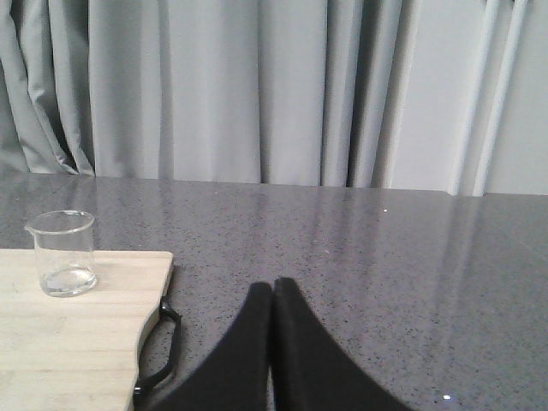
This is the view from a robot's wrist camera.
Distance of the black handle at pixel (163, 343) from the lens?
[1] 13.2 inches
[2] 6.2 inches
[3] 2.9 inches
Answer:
[1] 13.2 inches
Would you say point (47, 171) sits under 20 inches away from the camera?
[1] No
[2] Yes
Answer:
[1] No
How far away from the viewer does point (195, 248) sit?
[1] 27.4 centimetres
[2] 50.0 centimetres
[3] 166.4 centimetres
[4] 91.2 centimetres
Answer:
[2] 50.0 centimetres
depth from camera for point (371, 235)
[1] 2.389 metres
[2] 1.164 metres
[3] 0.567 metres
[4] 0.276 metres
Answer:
[3] 0.567 metres
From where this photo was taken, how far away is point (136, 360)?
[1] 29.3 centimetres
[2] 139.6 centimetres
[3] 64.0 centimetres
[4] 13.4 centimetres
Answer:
[1] 29.3 centimetres
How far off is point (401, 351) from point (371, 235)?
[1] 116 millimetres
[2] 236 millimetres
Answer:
[2] 236 millimetres
